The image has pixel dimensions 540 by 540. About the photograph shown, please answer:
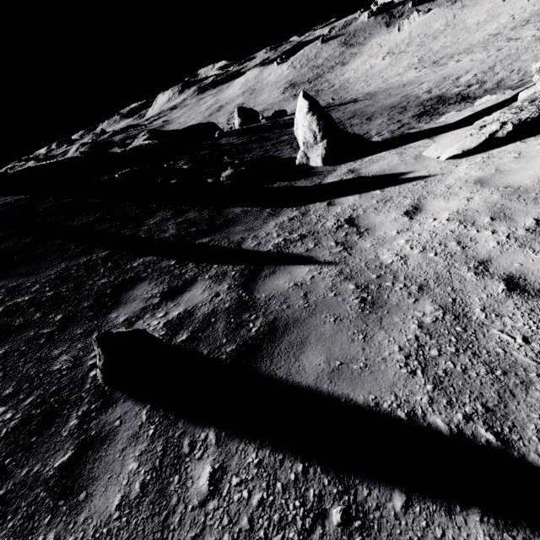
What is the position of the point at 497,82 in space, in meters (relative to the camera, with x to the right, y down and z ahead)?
(16.07, -13.27, 19.08)

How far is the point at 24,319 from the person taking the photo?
380 cm

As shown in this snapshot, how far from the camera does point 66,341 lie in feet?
11.0

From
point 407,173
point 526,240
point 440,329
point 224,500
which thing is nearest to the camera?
point 224,500

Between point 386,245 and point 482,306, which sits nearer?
point 482,306

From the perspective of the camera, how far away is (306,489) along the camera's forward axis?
5.48 feet

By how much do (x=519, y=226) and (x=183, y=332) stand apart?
4.22 m

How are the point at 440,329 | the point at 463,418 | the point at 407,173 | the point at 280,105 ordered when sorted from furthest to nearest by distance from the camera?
the point at 280,105
the point at 407,173
the point at 440,329
the point at 463,418

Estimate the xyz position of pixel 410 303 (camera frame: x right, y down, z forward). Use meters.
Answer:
(1.52, 0.36, 2.92)

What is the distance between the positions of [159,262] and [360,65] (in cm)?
8893

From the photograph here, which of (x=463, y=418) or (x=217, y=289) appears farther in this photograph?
(x=217, y=289)

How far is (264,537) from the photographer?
1.52 meters

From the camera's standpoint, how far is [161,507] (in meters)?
1.72

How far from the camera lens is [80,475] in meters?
1.97

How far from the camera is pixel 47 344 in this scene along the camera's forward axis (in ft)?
10.9

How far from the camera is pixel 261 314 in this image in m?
3.20

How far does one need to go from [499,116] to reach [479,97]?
52.6 ft

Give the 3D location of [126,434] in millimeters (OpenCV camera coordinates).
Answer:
(-1168, 1332, 2191)

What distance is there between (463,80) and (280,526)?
104 feet

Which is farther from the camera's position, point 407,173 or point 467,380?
point 407,173

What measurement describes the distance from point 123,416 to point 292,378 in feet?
4.91

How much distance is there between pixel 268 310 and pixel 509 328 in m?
2.28

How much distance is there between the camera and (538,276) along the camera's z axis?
2.65m
